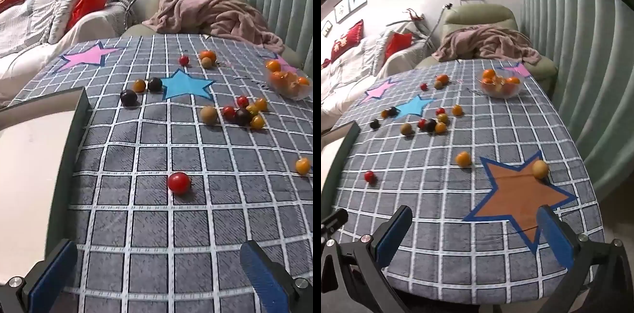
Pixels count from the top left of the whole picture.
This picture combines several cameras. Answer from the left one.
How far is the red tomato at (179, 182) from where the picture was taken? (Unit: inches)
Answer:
7.5 in
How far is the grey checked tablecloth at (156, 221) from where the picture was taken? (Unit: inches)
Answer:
7.4 in
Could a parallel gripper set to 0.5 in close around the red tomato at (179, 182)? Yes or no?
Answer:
no
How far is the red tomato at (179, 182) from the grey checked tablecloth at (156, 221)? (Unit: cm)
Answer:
4.4 cm
